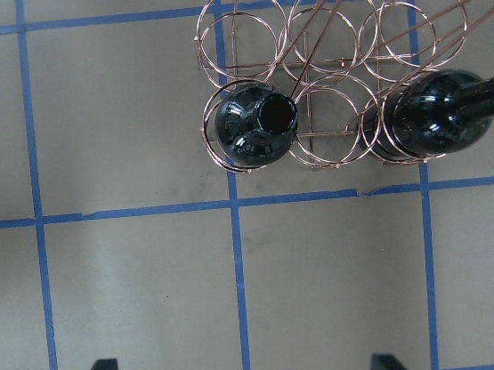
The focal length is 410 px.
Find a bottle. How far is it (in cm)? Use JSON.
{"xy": [255, 116], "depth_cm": 26.1}
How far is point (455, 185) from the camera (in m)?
0.52
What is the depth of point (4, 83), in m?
0.51
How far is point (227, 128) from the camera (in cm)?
34.9
